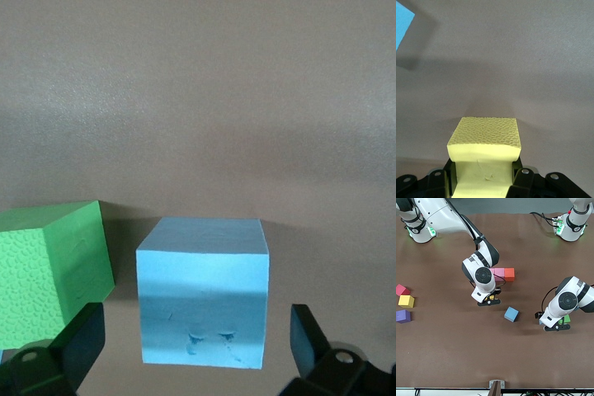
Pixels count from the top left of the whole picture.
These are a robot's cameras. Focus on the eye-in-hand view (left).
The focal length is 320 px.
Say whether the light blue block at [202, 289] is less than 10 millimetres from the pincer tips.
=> No
